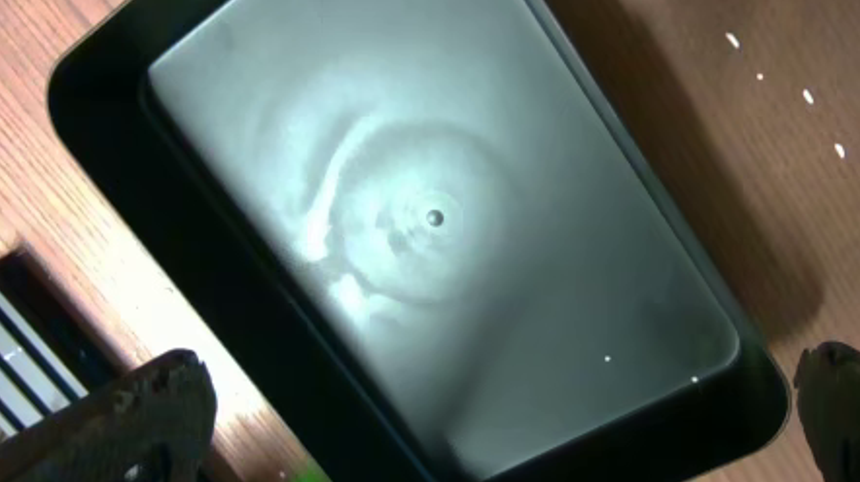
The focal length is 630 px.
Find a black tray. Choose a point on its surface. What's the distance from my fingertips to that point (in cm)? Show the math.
Where the fingertips would meet: pixel (492, 380), depth ≈ 9.5 cm
Black tray: pixel (341, 129), depth ≈ 27.0 cm
Ahead = object depth - fingertip depth = 27.0 - 9.5 = 17.5 cm
Right of the fingertips ≈ -6.6 cm
Down from the fingertips ≈ -4.6 cm
Total distance = sqrt(ahead^2 + right^2 + down^2) = sqrt(17.5^2 + (-6.6)^2 + (-4.6)^2) = 19.3 cm
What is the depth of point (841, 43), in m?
0.238
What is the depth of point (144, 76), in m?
0.276
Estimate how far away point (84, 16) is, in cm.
27.7
